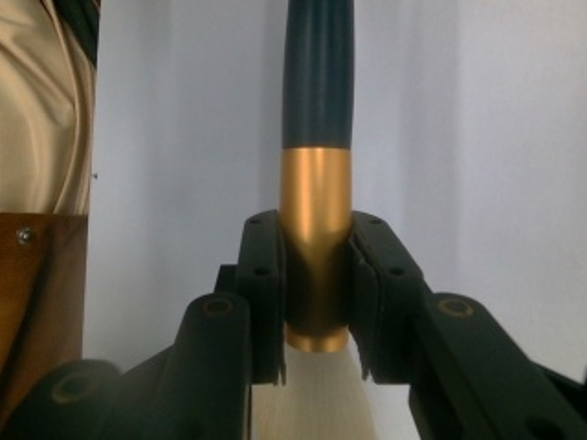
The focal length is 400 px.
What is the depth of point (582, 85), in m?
0.143
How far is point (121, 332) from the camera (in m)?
0.172
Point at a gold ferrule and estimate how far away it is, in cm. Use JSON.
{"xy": [316, 191], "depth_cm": 7.8}
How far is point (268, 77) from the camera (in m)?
0.161
